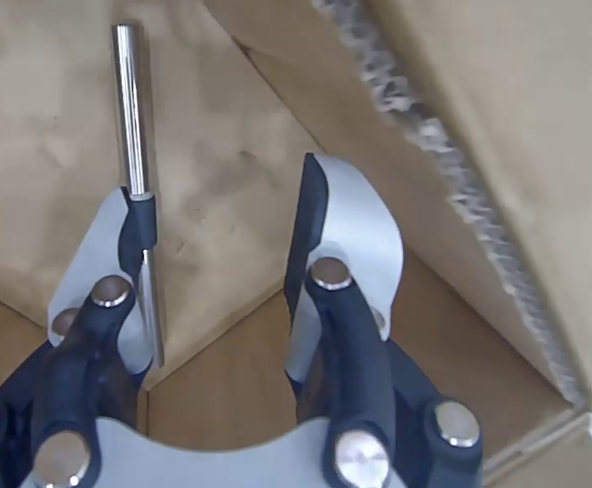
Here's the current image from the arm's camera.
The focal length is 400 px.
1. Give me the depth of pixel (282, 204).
26.2 cm
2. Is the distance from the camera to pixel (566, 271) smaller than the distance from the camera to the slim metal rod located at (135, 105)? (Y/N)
Y
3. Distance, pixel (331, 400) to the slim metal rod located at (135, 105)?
16.7 cm
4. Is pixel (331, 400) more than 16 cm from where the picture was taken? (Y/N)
N
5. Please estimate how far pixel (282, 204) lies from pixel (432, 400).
19.1 cm
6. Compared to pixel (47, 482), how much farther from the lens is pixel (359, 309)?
3.0 cm
